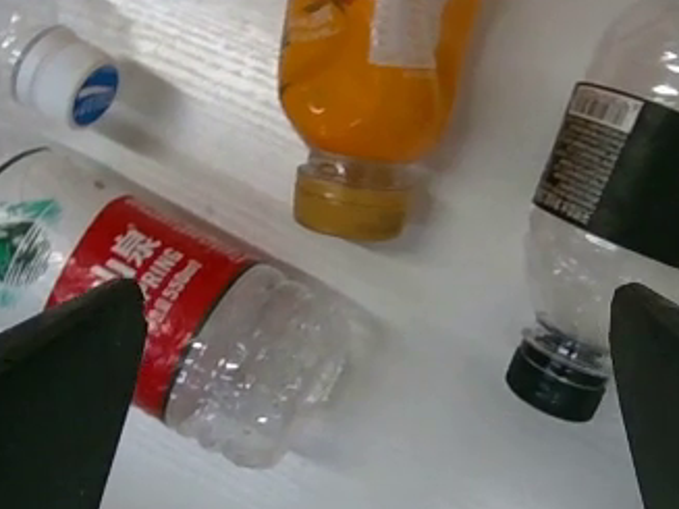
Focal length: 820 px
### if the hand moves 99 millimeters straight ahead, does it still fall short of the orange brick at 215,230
No orange brick in this image

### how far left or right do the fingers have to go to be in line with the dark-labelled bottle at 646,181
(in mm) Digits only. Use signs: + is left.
-75

